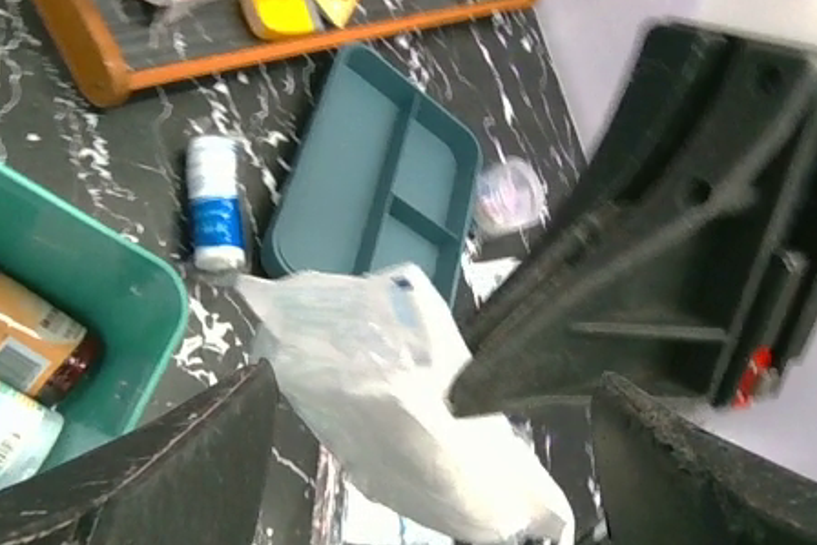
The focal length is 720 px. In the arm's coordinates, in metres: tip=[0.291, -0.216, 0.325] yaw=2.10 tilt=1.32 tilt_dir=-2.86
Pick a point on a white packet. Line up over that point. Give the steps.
White packet: pixel (367, 350)
Spot straight below the gripper: (13, 475)
Offset right in the picture ≈ 0.005 m
Offset up in the picture ≈ 0.013 m
Picture right, in the arm's axes = (cos(yaw), sin(yaw)) = (cos(2.10), sin(2.10)) = (-0.505, 0.863)
Picture up, in the arm's axes = (-sin(yaw), cos(yaw)) = (-0.863, -0.505)
Move = offset right × picture right + offset up × picture up = 0.005 × (-0.505, 0.863) + 0.013 × (-0.863, -0.505) = (-0.014, -0.002) m
Goal = tip + move = (0.291, -0.216) + (-0.014, -0.002) = (0.277, -0.218) m
Distance to move = √((-0.014)² + (-0.002)²) = 0.014 m
Lined up before moving (within 0.02 m)? 0.014 < 0.02, so yes
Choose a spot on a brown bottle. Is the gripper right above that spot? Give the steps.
Brown bottle: pixel (2, 327)
Spot straight below the gripper: (13, 475)
Offset right in the picture ≈ -0.028 m
Offset up in the picture ≈ 0.063 m
Picture right, in the arm's axes = (cos(yaw), sin(yaw)) = (cos(2.10), sin(2.10)) = (-0.505, 0.863)
Picture up, in the arm's axes = (-sin(yaw), cos(yaw)) = (-0.863, -0.505)
Move = offset right × picture right + offset up × picture up = -0.028 × (-0.505, 0.863) + 0.063 × (-0.863, -0.505) = (-0.040, -0.056) m
Goal = tip + move = (0.291, -0.216) + (-0.040, -0.056) = (0.251, -0.272) m
Distance to move = √((-0.040)² + (-0.056)²) = 0.069 m
Lined up (within 0.02 m)? 0.069 ≥ 0.02, so no
